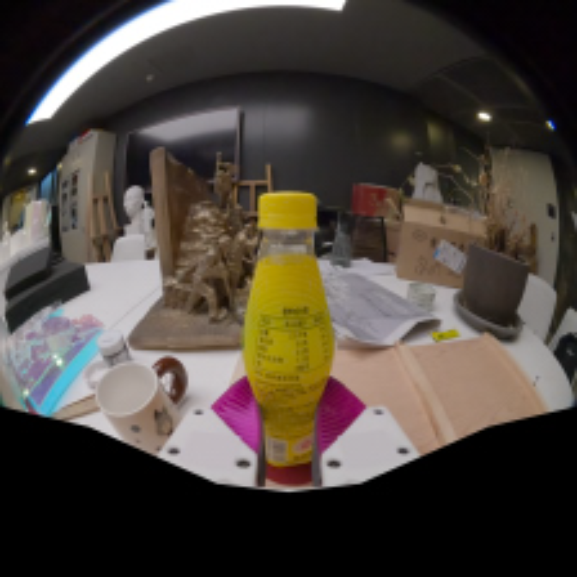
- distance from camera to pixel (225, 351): 0.383 m.
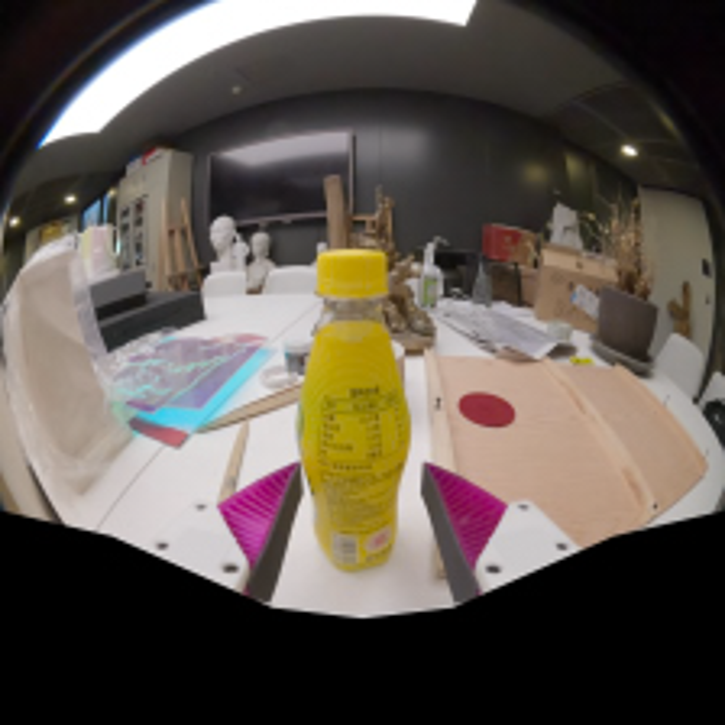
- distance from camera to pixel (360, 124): 1.953 m.
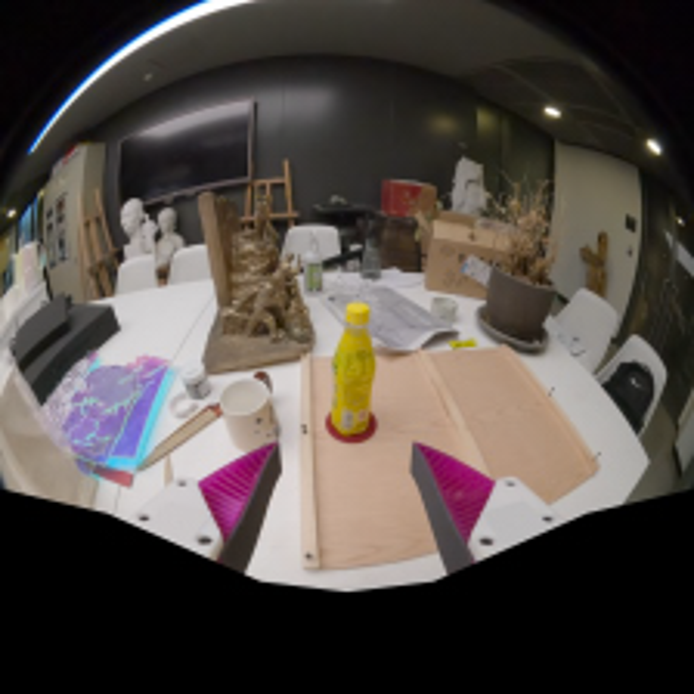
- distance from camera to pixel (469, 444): 0.411 m.
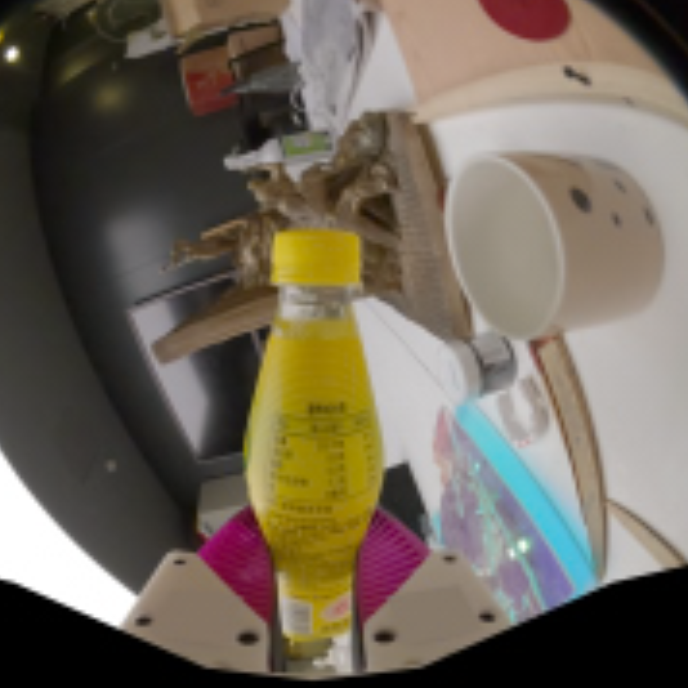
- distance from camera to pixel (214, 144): 1.914 m.
